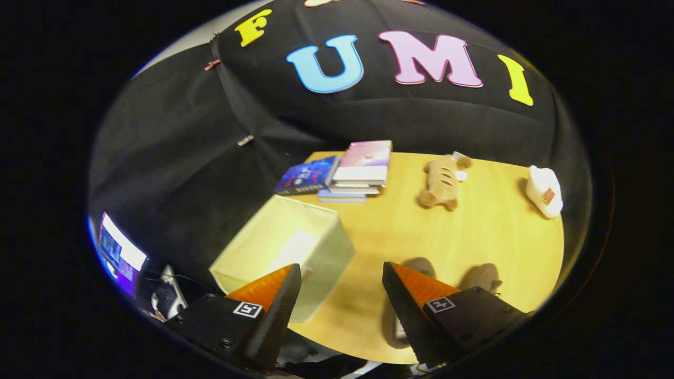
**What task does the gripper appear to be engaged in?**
Apparently tabletop object manipulation

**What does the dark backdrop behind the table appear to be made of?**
Black fabric

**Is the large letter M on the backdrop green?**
No, it is pink.

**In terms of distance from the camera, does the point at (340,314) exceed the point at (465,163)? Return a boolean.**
False

